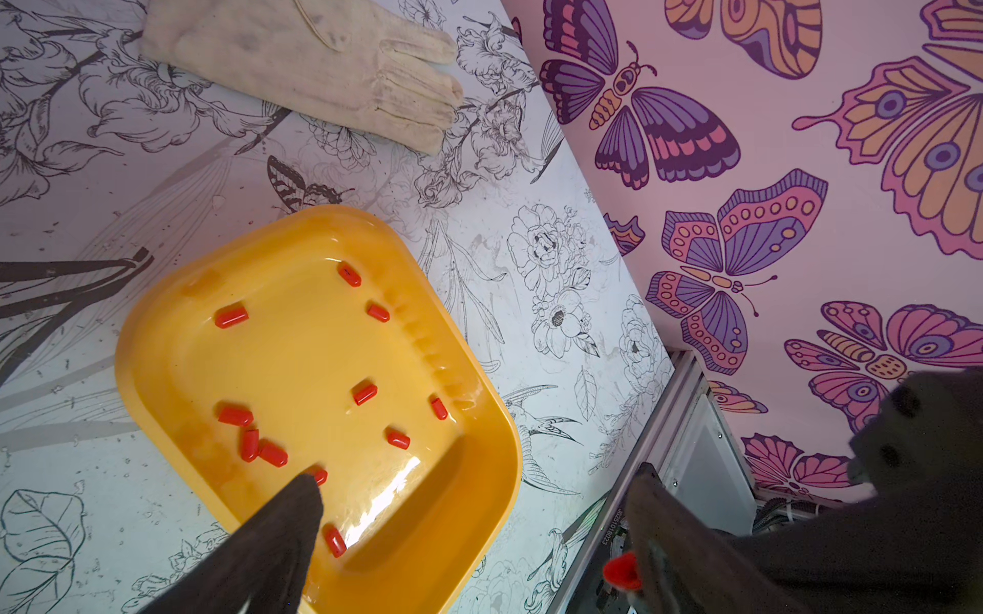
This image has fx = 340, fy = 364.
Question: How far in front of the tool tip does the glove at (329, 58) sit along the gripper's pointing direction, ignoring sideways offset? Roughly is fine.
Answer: approximately 30cm

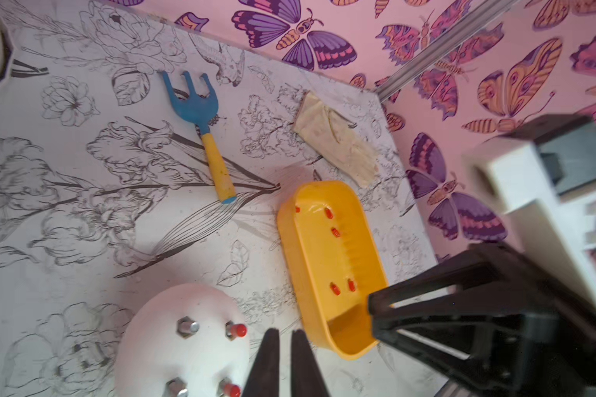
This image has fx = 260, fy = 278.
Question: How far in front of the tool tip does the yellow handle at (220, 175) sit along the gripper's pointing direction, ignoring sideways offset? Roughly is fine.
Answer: approximately 29cm

